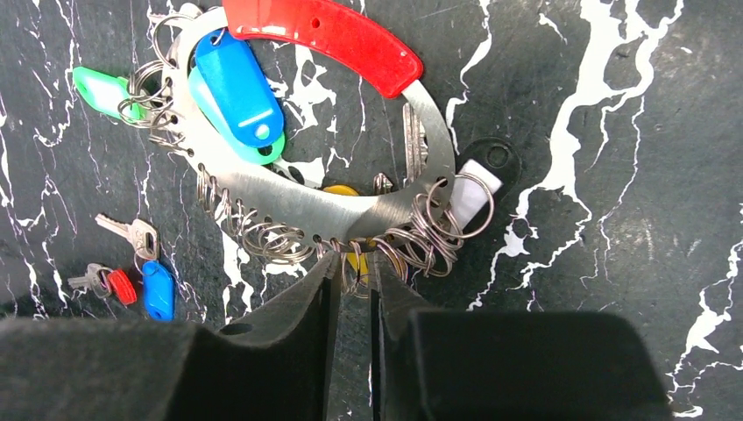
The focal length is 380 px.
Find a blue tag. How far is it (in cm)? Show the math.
Pixel: (225, 60)
Edge pixels: (210, 33), (269, 144)
Size in the image = sqrt((269 - 210)^2 + (144 - 33)^2) = 126 px
Physical size ≈ 4.8 cm
Distance from the camera = focal length * physical size / size in the image = 380 * 4.8 / 126 = 14.5 cm
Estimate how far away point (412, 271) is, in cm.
16.1
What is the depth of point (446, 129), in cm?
13.4
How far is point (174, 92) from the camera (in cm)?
16.5
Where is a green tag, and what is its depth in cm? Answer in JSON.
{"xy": [102, 88], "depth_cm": 18.3}
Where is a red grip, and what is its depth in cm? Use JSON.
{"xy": [315, 24], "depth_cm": 13.4}
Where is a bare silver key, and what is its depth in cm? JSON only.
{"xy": [137, 231], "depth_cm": 22.2}
